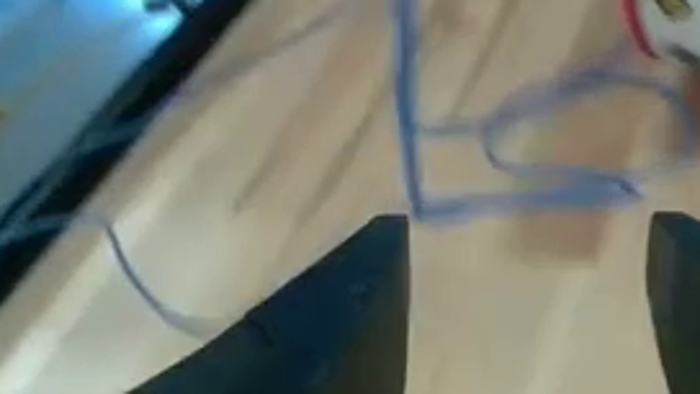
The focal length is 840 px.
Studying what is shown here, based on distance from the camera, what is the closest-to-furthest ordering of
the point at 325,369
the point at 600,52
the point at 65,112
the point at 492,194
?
1. the point at 325,369
2. the point at 492,194
3. the point at 600,52
4. the point at 65,112

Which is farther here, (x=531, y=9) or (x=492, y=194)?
(x=531, y=9)

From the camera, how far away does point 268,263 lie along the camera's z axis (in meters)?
0.350

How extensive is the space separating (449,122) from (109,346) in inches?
6.62

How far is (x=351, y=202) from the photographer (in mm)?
355

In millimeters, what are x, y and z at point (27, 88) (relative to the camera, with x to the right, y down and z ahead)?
(-991, -341, 2664)

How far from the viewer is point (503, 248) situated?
0.984ft

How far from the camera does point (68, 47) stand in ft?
9.144

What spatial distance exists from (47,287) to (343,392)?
1.180 feet

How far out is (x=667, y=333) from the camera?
0.308ft

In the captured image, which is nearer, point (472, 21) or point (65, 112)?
point (472, 21)

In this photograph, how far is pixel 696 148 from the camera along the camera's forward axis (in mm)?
293

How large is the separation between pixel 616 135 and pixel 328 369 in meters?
0.271

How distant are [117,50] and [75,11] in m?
0.503

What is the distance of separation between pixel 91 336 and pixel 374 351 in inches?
11.95

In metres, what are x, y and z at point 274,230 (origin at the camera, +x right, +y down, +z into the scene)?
(-0.031, 0.013, 0.363)

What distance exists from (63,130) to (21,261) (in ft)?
6.758

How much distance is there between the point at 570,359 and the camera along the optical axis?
0.258 m

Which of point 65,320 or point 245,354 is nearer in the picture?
point 245,354

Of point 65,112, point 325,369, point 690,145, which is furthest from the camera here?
point 65,112

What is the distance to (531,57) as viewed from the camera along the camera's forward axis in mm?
371

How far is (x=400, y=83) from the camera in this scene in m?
0.400

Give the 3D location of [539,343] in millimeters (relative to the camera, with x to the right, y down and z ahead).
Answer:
(61, 46, 266)
